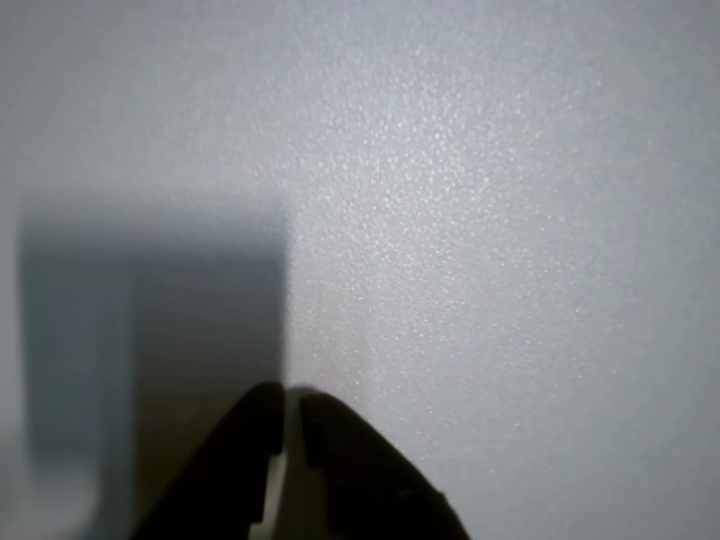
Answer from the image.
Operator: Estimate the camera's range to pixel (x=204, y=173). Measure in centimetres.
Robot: 8.4 cm
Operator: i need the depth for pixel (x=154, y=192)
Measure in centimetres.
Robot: 8.5 cm
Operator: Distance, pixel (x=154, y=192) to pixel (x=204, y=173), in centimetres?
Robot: 1.2 cm
